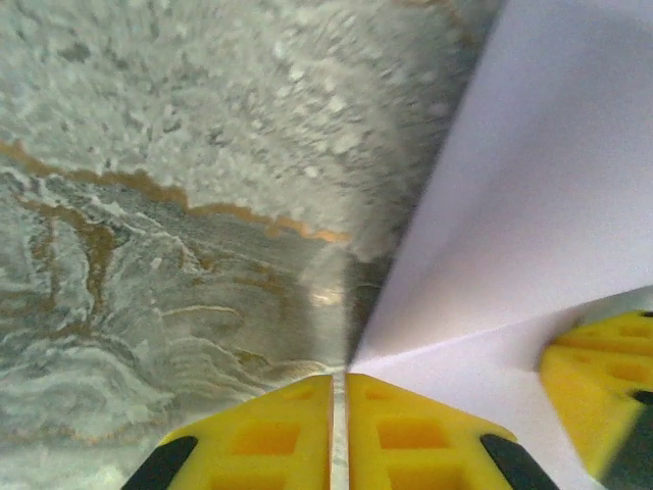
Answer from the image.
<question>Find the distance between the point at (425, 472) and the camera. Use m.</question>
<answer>Approx. 0.057 metres</answer>
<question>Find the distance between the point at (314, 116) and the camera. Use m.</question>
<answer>Approx. 0.074 metres</answer>
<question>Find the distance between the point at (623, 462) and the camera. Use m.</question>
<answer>Approx. 0.120 metres</answer>
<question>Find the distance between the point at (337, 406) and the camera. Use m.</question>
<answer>Approx. 0.111 metres</answer>
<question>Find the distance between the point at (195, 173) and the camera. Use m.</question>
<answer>Approx. 0.069 metres</answer>
